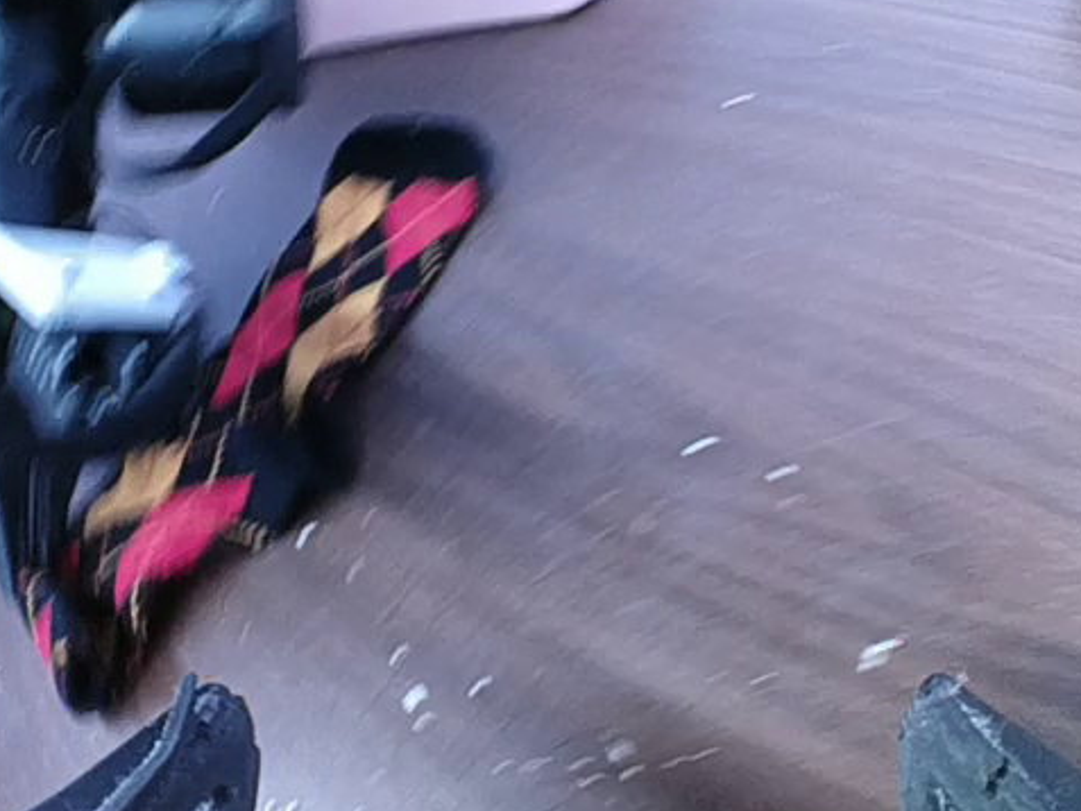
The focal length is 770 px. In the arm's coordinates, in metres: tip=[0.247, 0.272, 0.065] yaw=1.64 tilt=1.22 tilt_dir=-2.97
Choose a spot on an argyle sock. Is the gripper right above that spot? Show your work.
Argyle sock: at (261, 445)
Where the gripper would land: (658, 800)
Offset right in the picture ≈ -0.109 m
Offset up in the picture ≈ 0.103 m
Picture right, in the arm's axes = (cos(yaw), sin(yaw)) = (cos(1.64), sin(1.64)) = (-0.069, 0.998)
Picture up, in the arm's axes = (-sin(yaw), cos(yaw)) = (-0.998, -0.069)
Move = offset right × picture right + offset up × picture up = -0.109 × (-0.069, 0.998) + 0.103 × (-0.998, -0.069) = (-0.095, -0.116) m
Goal = tip + move = (0.247, 0.272) + (-0.095, -0.116) = (0.152, 0.156) m
Length of the move = √((-0.095)² + (-0.116)²) = 0.150 m
Lined up (within 0.02 m)? 0.150 ≥ 0.02, so no
